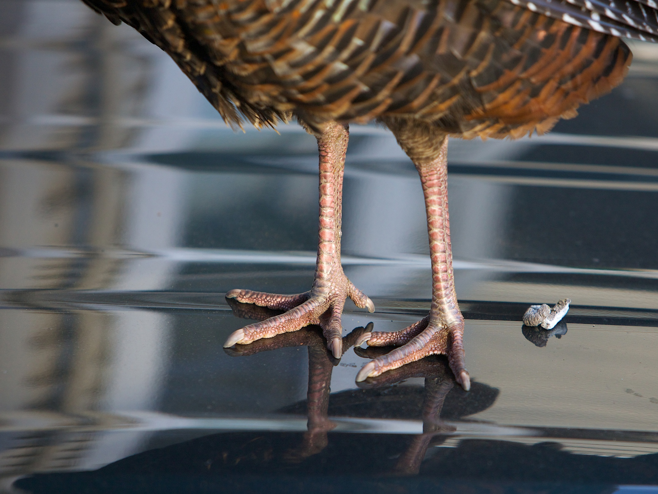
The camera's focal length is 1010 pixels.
How much length does the bird droppings at pixel (x=546, y=314) have? Answer in mm. Just the number.
33

